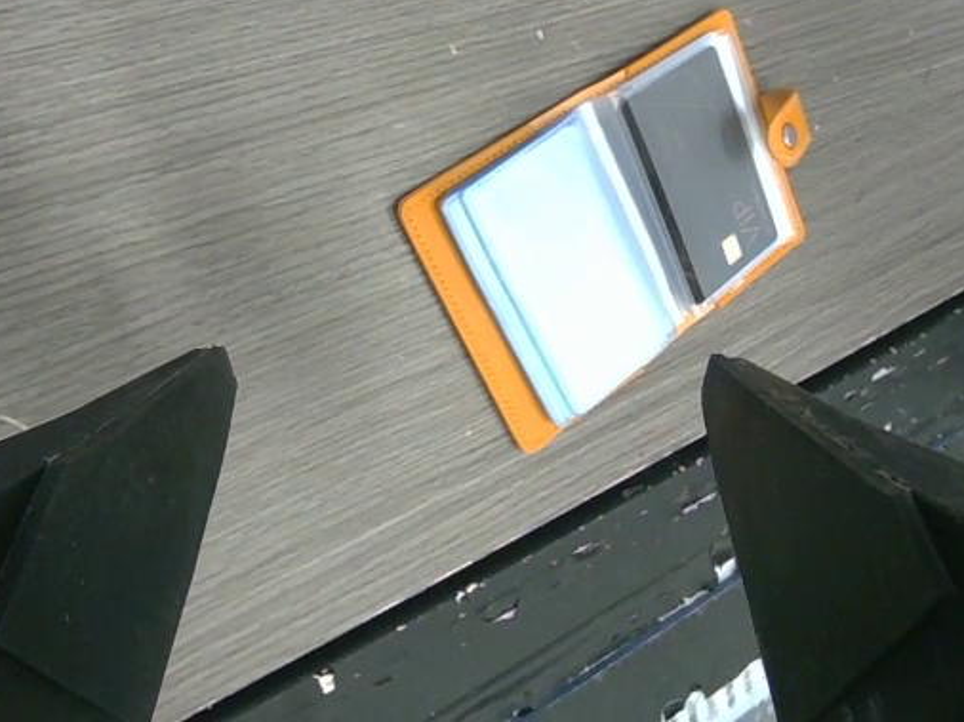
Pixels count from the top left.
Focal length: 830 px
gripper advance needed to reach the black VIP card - 15.5 centimetres.
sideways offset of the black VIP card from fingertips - Right 8.0 centimetres.
